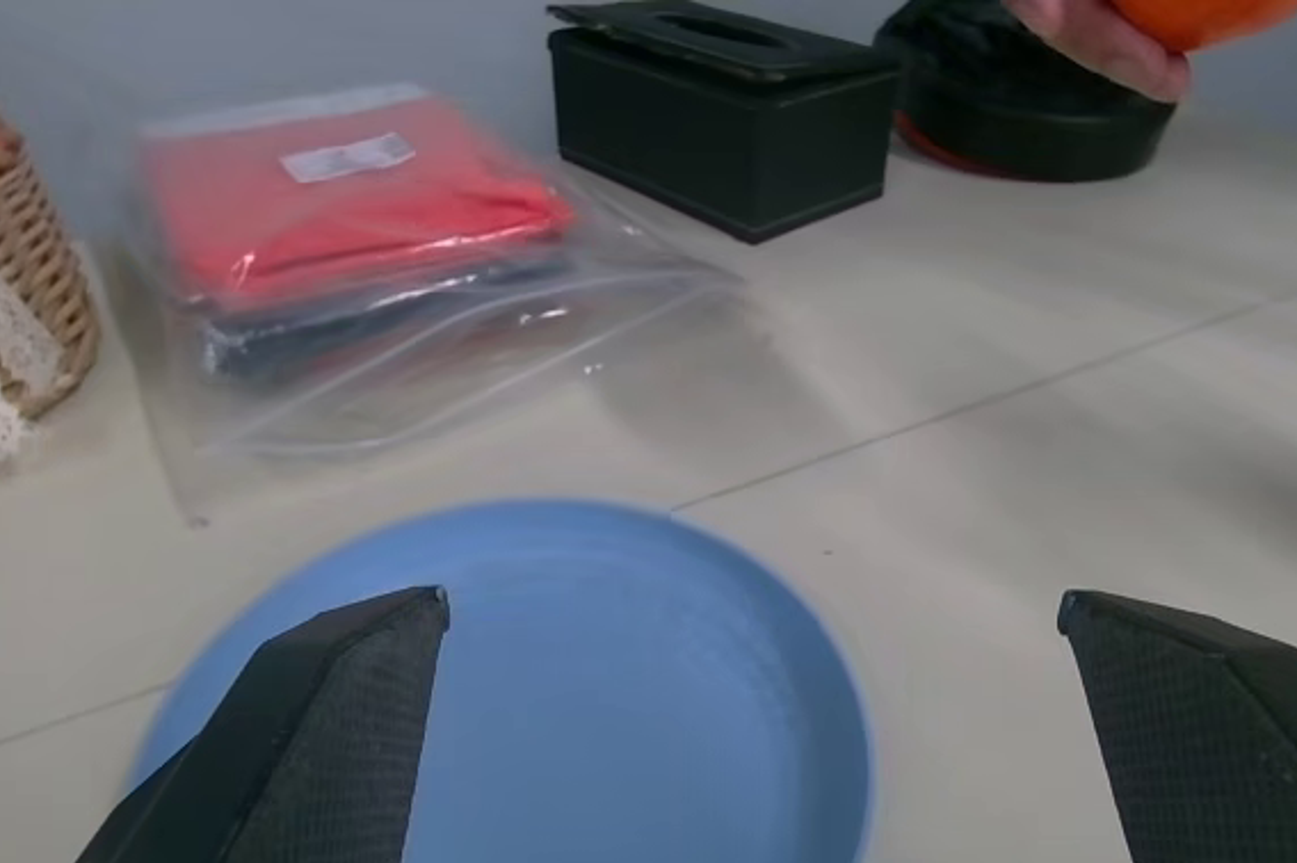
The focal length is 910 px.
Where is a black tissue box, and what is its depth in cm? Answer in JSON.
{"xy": [752, 124], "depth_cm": 48.3}
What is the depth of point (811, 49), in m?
0.522
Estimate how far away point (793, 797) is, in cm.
23.8
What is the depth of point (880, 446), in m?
0.372
